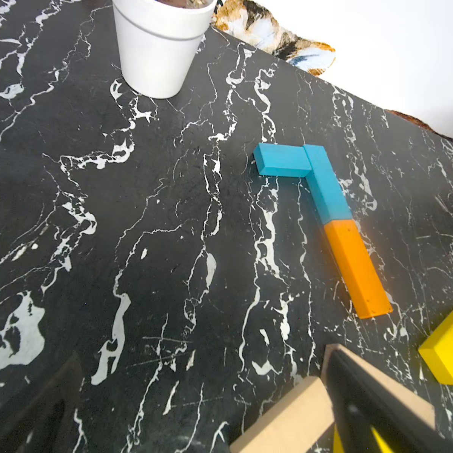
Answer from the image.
* **the tan block seen at column 285, row 424 sideways correction:** right 5.1 cm
* **fingertips to the tan block seen at column 285, row 424 along approach axis:** 2.6 cm
